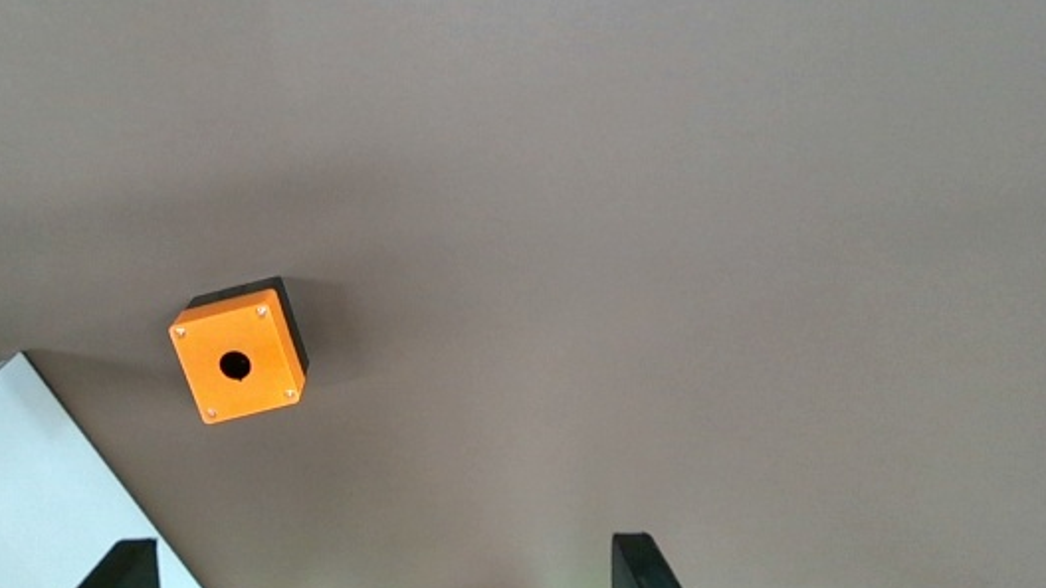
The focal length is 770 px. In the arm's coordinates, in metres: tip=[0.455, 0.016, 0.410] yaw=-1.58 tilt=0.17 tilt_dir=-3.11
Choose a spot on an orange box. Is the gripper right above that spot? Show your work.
Orange box: at (238, 357)
Where the gripper would land: (410, 190)
Offset right in the picture: about -0.122 m
Offset up in the picture: about -0.105 m
Picture right, in the arm's axes = (cos(yaw), sin(yaw)) = (cos(-1.58), sin(-1.58)) = (-0.009, -1.000)
Picture up, in the arm's axes = (-sin(yaw), cos(yaw)) = (1.000, -0.009)
Move = offset right * picture right + offset up * picture up = -0.122 * (-0.009, -1.000) + (-0.105) * (1.000, -0.009) = (-0.104, 0.123) m
Target = tip + move = (0.455, 0.016) + (-0.104, 0.123) = (0.351, 0.139) m
Distance to move = sqrt((-0.104)^2 + 0.123^2) = 0.161 m
Lined up (within 0.02 m)? 0.161 >= 0.02, so no
